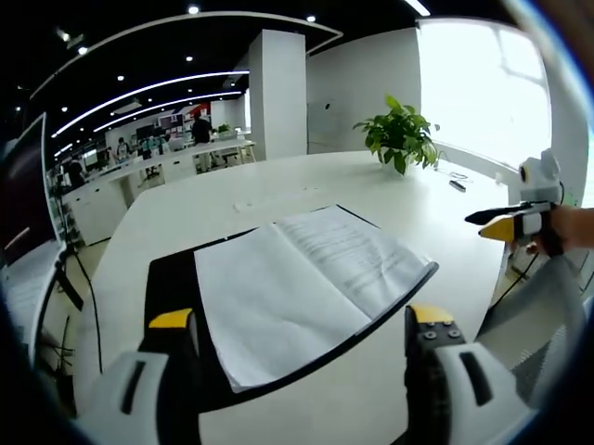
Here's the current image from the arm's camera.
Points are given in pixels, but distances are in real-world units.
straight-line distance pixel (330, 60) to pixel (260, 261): 385.8 cm.
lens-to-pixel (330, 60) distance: 263.3 cm.
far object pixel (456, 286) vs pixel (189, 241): Pixel (189, 241).
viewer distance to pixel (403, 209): 51.1 cm.
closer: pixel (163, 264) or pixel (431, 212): Pixel (163, 264).
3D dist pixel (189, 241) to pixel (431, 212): 65.4 cm.
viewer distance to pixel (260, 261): 32.9 cm.
